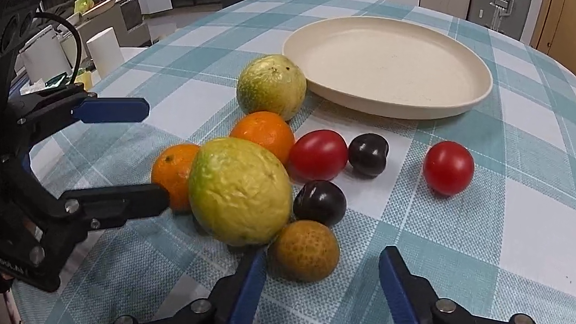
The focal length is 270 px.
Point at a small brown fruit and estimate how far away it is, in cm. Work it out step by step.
Position in the image: (304, 250)
Opposite edges: (304, 220), (304, 283)
Span in the image = 283 - 220 = 63 px
Physical span ≈ 2.6 cm
Distance from the camera = focal length · physical span / span in the image = 270 · 2.6 / 63 = 11.1 cm
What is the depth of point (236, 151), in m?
0.103
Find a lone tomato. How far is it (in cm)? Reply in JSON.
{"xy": [448, 168], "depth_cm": 12.9}
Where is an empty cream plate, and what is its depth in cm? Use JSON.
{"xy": [389, 65], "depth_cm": 23.4}
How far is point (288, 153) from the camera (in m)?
0.147
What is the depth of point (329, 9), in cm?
37.3
